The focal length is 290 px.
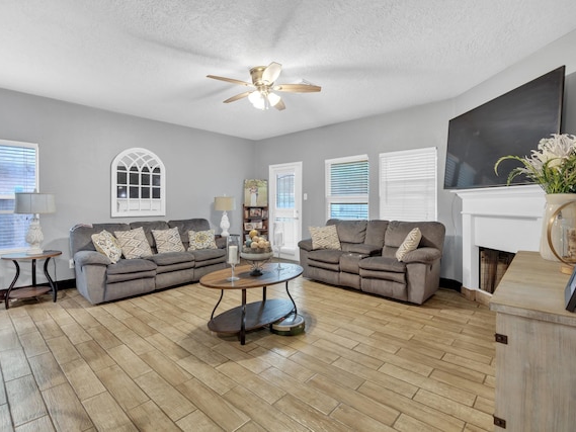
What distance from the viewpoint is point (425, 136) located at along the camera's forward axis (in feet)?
14.9

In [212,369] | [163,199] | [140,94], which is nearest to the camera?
[212,369]

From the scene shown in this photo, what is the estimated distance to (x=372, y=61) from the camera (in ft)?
10.2

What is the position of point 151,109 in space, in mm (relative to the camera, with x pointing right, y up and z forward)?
(-2168, 1680, 4580)

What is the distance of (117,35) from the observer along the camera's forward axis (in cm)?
257

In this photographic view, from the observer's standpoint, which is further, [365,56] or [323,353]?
[365,56]

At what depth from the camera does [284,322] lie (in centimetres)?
286

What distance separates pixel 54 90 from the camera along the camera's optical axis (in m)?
3.76

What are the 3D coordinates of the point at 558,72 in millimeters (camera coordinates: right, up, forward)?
(2328, 1241, 2623)

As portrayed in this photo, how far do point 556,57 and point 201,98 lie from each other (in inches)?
155

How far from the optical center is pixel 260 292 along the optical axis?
4.18 meters

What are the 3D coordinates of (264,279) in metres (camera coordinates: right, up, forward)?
(-0.22, -0.59, 2.71)

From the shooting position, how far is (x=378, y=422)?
1.66 metres

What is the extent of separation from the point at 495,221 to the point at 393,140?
6.55 ft

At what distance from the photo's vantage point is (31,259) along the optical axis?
348 centimetres

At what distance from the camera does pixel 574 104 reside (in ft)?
8.69

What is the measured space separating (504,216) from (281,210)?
4.08 meters

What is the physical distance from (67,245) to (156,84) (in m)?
2.68

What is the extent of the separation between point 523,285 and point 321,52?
2.60 metres

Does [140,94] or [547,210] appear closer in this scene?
[547,210]

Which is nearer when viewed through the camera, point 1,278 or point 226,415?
point 226,415

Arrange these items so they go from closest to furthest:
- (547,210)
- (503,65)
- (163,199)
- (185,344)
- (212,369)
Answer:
(547,210) < (212,369) < (185,344) < (503,65) < (163,199)

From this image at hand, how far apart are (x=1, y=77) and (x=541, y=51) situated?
19.3 feet
